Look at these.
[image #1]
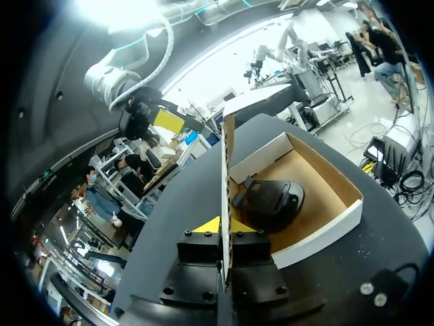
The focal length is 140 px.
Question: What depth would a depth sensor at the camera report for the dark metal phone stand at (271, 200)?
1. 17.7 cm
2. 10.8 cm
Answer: 1

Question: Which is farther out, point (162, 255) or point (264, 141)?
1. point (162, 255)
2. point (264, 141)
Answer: 2

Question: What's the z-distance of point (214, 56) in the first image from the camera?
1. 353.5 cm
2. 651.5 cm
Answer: 1

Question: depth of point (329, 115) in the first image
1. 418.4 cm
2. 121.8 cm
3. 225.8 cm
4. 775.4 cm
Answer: 2

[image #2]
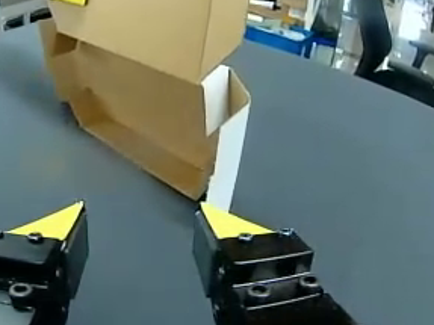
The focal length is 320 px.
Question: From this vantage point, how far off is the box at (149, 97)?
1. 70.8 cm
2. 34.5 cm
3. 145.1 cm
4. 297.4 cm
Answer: 2

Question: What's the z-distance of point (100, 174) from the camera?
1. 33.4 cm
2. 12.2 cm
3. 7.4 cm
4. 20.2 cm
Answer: 1

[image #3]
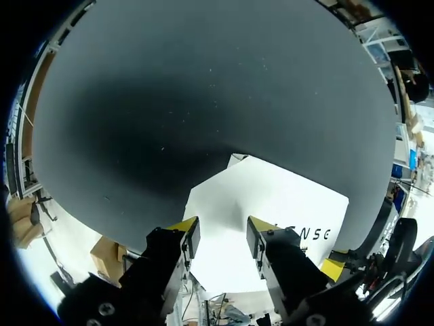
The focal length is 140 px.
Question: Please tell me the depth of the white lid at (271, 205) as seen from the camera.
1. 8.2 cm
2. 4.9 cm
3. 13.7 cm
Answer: 3

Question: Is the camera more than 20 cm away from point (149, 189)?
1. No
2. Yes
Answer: 1

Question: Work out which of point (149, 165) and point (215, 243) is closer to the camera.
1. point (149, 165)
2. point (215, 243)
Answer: 2

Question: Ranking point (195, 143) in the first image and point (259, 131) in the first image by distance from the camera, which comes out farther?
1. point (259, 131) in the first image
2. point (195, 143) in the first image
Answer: 2

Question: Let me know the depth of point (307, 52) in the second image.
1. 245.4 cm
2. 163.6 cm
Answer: 1

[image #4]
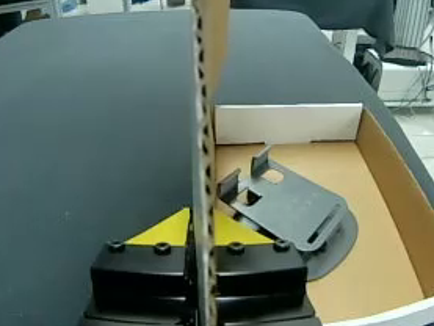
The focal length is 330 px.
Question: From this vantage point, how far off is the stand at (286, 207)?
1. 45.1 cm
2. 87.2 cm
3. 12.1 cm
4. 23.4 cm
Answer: 4

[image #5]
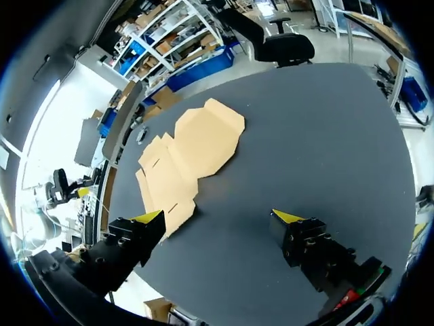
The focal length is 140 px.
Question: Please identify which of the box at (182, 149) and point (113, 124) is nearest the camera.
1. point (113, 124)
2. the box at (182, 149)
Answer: 2

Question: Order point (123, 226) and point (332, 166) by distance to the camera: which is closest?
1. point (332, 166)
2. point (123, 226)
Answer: 2

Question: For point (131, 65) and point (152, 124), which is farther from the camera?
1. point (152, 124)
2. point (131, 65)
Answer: 2

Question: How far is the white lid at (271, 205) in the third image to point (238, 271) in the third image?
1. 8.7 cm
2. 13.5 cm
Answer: 1

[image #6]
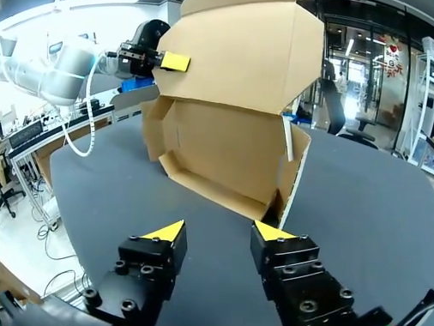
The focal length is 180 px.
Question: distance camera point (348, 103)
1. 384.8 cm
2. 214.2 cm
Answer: 1

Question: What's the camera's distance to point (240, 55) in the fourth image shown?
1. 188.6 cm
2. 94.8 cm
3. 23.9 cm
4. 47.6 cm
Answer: 4

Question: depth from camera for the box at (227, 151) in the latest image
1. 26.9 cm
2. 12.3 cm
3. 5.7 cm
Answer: 1

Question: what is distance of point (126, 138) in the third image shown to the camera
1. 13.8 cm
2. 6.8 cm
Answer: 1

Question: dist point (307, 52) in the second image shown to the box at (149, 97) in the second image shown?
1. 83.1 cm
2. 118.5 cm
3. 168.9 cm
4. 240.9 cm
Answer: 4

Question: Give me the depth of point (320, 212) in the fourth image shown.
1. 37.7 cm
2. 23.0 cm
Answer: 2

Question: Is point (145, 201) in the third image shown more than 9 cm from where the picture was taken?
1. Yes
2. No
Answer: 1

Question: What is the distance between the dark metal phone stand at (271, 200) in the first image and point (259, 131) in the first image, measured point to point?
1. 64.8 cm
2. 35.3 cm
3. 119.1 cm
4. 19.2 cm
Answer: 2

